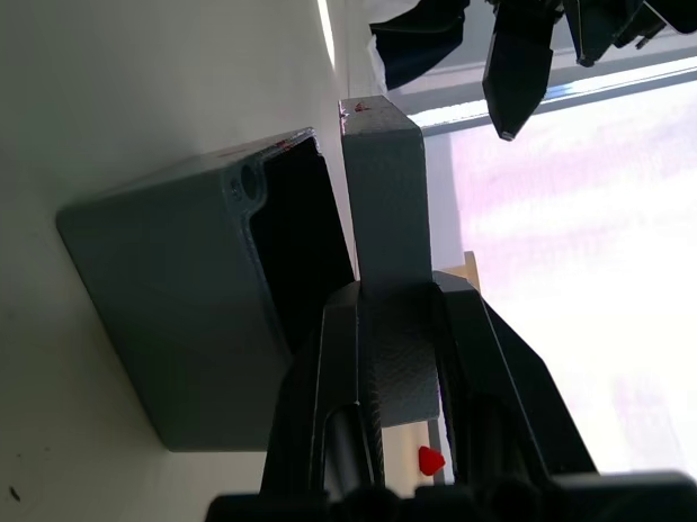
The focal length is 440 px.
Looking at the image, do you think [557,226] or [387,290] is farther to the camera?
[557,226]

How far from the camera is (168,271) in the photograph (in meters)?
0.093

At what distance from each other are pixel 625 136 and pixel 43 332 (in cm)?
114.7

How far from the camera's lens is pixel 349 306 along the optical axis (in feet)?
0.298

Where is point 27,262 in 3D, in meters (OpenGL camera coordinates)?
(-0.060, 0.000, -0.081)

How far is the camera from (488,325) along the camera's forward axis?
0.243 ft

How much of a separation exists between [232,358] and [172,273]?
0.023 metres

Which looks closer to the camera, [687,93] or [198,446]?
[198,446]

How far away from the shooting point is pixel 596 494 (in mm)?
45

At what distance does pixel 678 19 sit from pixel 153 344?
0.255m

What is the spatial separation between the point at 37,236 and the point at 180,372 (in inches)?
1.66

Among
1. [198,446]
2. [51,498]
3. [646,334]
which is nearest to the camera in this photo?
[51,498]

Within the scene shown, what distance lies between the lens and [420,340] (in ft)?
0.320

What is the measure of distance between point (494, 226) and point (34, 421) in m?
0.987

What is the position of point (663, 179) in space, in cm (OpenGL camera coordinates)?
(67.4, 17.4, -93.2)

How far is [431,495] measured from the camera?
0.152 ft

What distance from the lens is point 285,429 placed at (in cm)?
6.2

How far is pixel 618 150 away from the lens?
963 millimetres

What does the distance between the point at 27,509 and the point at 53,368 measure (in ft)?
0.080

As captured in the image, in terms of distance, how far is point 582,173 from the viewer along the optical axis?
96.7 centimetres

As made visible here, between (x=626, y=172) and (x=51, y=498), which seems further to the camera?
(x=626, y=172)

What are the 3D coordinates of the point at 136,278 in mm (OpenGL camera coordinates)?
(-46, -4, -93)

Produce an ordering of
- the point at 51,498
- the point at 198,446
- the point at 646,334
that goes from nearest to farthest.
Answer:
the point at 51,498, the point at 198,446, the point at 646,334
